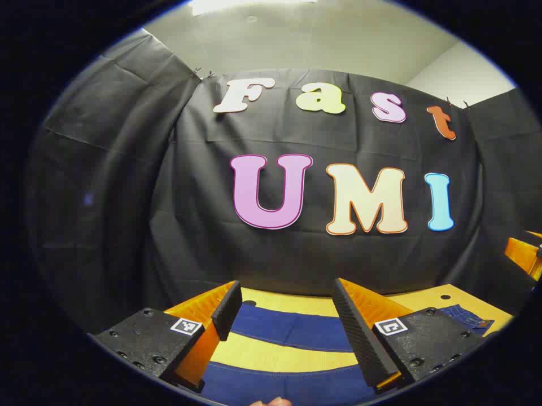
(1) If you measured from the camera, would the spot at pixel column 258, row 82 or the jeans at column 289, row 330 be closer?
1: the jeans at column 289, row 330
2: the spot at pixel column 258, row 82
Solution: 1: the jeans at column 289, row 330
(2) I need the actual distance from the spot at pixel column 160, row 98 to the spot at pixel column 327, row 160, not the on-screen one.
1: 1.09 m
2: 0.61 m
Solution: 1: 1.09 m
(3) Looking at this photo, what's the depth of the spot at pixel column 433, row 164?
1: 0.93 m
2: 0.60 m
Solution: 2: 0.60 m
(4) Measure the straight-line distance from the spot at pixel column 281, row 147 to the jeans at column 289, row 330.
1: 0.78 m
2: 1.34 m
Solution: 1: 0.78 m
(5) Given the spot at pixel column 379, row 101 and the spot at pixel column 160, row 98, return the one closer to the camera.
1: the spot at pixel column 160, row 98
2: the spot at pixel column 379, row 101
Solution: 2: the spot at pixel column 379, row 101
